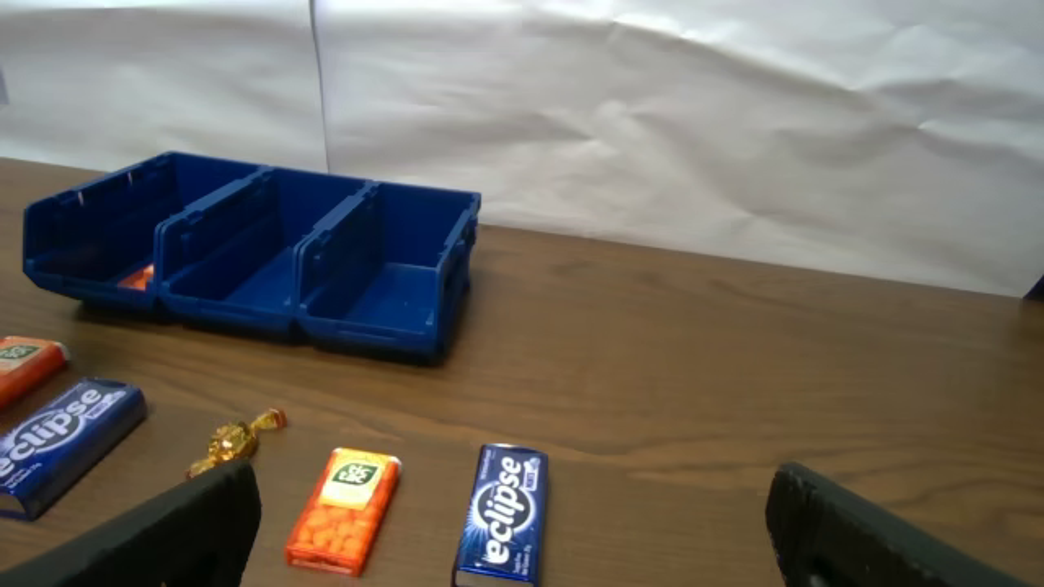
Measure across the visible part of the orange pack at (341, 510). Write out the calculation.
True span ~ 3.8 cm
Edge pixels: (310, 498), (378, 525)
Apparent span = sqrt((378 - 310)**2 + (525 - 498)**2) = 73 px
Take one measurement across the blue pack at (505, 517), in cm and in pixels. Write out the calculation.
True span ~ 3.6 cm
Edge pixels: (469, 514), (544, 522)
Apparent span = sqrt((544 - 469)**2 + (522 - 514)**2) = 75 px
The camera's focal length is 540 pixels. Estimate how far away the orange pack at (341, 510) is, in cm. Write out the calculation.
Distance = focal length * true span / apparent span = 540 * 3.8 / 73 = 28.1 cm
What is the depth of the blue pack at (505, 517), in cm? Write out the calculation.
Distance = focal length * true span / apparent span = 540 * 3.6 / 75 = 25.9 cm
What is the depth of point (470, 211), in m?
0.434
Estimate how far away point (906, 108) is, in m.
0.511
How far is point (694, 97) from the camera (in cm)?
52.9
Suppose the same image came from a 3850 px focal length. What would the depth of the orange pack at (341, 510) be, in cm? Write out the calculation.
Distance = focal length * true span / apparent span = 3850 * 3.8 / 73 = 200.4 cm
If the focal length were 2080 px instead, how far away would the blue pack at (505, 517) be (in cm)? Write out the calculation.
Distance = focal length * true span / apparent span = 2080 * 3.6 / 75 = 99.8 cm
